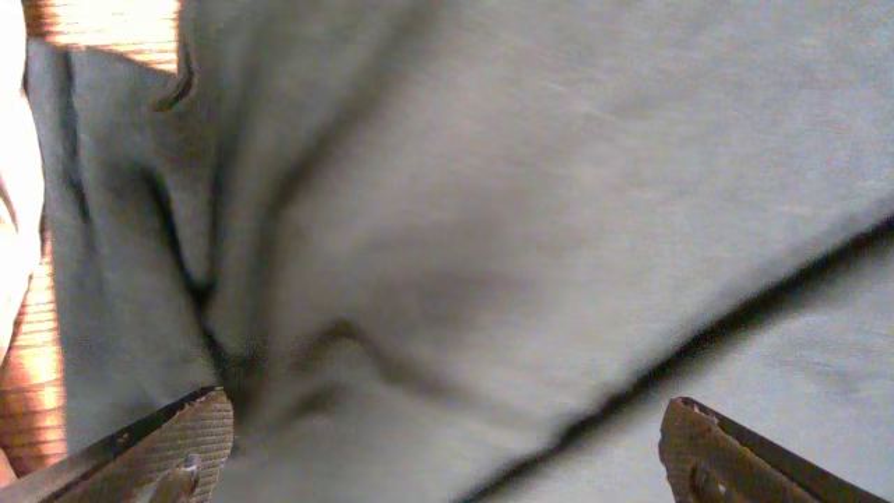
you're the gripper. is the cloth near (411, 222) less than 6in from your fingertips? Return a boolean. Answer: true
